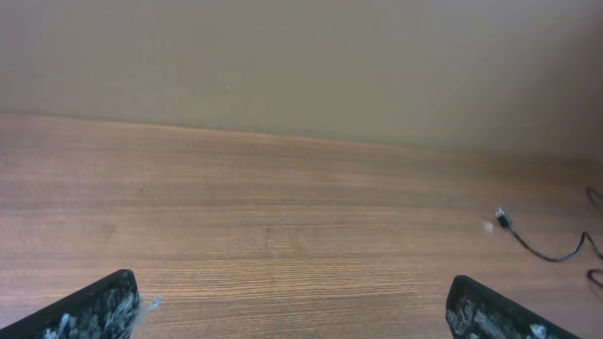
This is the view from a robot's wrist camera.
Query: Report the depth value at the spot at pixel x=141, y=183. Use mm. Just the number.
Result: 422
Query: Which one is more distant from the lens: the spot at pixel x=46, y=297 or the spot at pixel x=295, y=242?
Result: spot at pixel x=295, y=242
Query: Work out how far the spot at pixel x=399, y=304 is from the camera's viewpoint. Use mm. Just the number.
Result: 323
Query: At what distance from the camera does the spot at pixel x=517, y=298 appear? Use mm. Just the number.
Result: 359
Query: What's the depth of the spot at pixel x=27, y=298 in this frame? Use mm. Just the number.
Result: 260
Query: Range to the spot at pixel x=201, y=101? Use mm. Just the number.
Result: 591
